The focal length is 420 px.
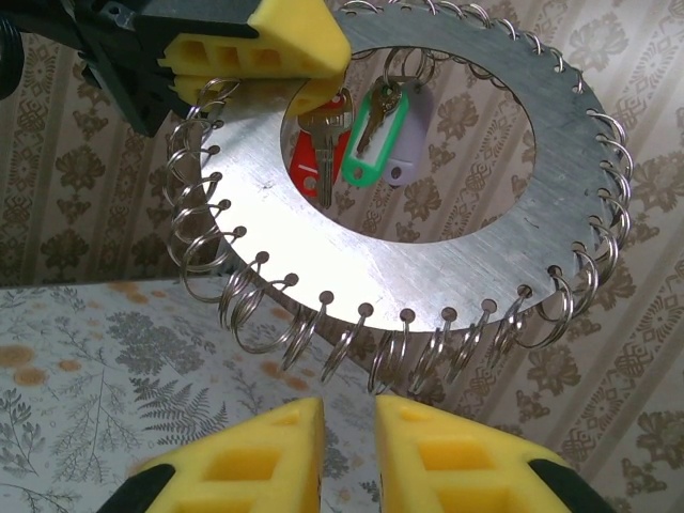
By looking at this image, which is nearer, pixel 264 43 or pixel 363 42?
pixel 264 43

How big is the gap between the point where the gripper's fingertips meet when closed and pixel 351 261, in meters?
0.04

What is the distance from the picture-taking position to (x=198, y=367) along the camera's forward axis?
1.792 ft

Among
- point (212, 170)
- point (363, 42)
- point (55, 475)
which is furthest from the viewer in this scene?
point (55, 475)

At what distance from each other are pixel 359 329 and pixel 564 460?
0.59 meters

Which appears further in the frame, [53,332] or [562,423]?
[562,423]

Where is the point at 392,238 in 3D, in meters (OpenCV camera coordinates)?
(0.081, -0.029, 0.711)

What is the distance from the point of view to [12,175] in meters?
0.57

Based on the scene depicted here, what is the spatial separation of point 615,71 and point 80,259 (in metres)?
0.84

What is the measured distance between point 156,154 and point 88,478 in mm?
518

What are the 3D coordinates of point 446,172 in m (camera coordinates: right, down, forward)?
(0.159, -0.132, 0.657)

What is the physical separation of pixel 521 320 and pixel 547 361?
52.5 cm

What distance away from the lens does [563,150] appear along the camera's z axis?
137 mm

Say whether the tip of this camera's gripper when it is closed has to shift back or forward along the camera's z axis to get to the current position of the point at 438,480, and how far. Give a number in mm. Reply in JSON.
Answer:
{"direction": "back", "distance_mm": 34}

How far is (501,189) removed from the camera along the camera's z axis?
23.93 inches

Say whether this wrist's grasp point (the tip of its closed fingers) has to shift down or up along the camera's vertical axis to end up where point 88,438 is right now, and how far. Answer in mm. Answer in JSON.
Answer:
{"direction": "down", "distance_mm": 137}

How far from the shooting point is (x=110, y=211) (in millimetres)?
694

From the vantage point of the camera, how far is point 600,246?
122 millimetres

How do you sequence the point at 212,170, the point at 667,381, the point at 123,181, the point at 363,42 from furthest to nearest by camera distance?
the point at 123,181, the point at 667,381, the point at 363,42, the point at 212,170

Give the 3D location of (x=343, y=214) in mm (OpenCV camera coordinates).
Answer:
(-3, -77, 772)

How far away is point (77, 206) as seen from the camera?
0.65 metres

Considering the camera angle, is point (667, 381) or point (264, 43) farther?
point (667, 381)

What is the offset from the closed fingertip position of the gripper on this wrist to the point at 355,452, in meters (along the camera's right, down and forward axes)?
(0.011, 0.204, 0.413)

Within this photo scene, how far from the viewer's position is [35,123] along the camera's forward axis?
56.2 cm

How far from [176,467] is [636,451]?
63.0cm

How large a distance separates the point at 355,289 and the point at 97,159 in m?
0.67

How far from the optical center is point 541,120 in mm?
143
